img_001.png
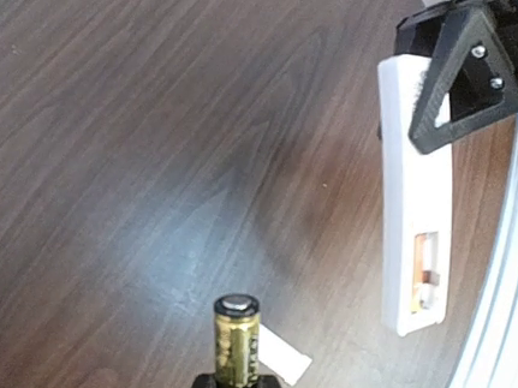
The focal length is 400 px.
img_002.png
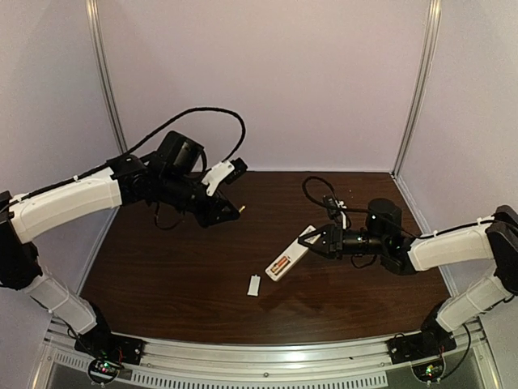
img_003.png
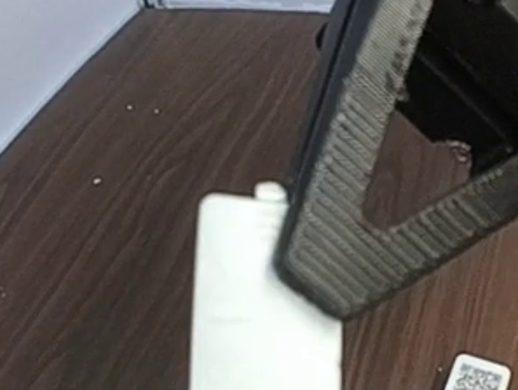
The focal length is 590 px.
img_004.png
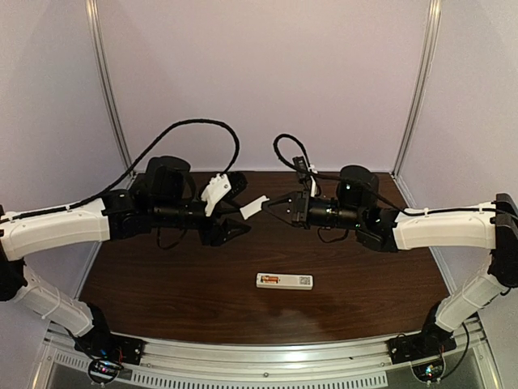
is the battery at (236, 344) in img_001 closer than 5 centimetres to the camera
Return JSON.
{"value": false}

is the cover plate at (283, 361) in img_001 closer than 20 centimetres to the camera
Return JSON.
{"value": false}

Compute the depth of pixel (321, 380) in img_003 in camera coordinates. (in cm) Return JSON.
{"value_cm": 8.7}

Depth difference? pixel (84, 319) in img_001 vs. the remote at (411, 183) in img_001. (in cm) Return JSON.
{"value_cm": 9.8}

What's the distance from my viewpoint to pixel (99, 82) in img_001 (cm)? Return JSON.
{"value_cm": 36.9}

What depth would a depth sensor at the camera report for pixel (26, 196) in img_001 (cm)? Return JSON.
{"value_cm": 31.7}

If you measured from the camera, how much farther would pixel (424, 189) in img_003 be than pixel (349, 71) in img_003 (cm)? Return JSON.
{"value_cm": 36.4}

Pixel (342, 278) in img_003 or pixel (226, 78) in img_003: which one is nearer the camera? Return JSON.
{"value": "pixel (342, 278) in img_003"}

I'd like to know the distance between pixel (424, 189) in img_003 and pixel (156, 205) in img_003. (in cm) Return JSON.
{"value_cm": 22.7}

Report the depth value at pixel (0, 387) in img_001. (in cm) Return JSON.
{"value_cm": 25.6}

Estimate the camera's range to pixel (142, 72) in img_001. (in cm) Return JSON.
{"value_cm": 38.1}

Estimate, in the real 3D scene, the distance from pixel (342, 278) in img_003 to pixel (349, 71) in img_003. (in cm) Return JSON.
{"value_cm": 3.4}

